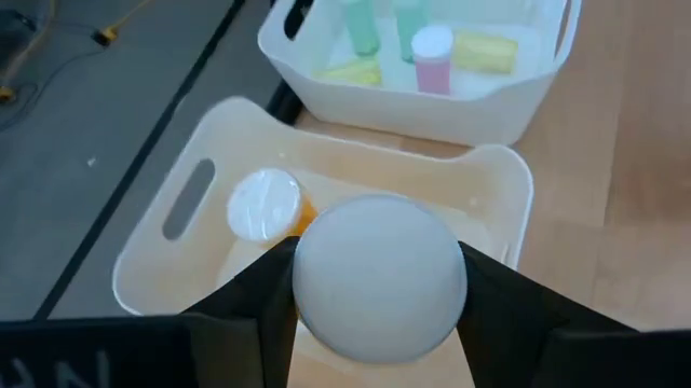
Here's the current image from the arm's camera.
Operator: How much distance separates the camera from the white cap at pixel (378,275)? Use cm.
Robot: Somewhere near 8.4 cm.
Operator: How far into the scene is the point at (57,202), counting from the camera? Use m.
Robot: Close to 1.262 m.
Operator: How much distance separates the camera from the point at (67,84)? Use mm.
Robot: Close to 1594 mm.
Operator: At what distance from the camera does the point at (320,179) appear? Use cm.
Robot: 26.7 cm.
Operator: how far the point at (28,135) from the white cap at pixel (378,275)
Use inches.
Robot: Somewhere around 78.7 in.
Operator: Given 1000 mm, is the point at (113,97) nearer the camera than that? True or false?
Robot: false
